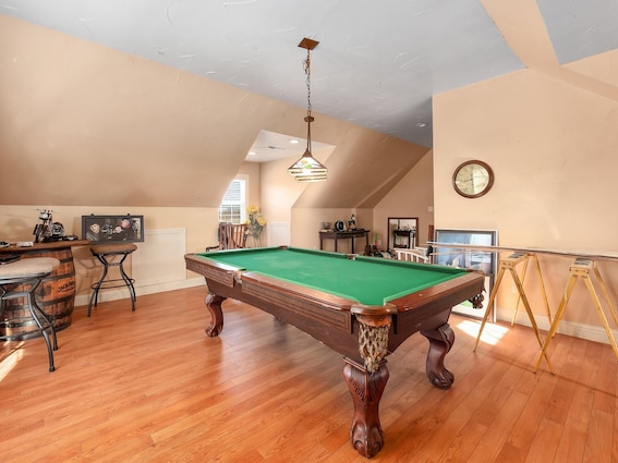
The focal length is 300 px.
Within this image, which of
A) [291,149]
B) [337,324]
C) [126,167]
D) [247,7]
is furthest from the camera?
[291,149]

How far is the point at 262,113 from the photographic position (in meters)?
3.92

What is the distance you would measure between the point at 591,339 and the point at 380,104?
11.1 feet

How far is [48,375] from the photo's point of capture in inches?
87.1

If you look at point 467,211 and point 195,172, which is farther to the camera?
point 195,172

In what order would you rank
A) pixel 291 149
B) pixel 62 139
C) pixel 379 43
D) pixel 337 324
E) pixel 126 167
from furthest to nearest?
1. pixel 291 149
2. pixel 126 167
3. pixel 62 139
4. pixel 379 43
5. pixel 337 324

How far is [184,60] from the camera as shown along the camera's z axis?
9.21ft

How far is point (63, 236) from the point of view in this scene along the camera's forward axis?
134 inches

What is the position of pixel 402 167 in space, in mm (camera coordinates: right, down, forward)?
(2083, -1437, 6864)

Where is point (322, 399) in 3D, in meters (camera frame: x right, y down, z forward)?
(0.08, 1.12, 2.03)

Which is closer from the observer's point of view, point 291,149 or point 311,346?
point 311,346

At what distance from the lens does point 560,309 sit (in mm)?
2256

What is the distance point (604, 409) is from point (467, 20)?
281 cm

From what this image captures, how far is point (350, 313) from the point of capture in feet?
4.74

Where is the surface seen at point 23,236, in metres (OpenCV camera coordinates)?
(-3.44, 0.07, 3.52)

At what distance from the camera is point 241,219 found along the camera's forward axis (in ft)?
21.5

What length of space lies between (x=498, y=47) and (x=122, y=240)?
15.4 feet

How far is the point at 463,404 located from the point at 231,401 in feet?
4.94

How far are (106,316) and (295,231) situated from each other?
12.1ft

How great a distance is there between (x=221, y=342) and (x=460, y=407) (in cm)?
199

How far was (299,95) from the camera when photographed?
3.69 m

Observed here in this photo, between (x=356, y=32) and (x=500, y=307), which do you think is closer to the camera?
(x=356, y=32)

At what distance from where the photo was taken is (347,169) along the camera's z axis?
586 centimetres
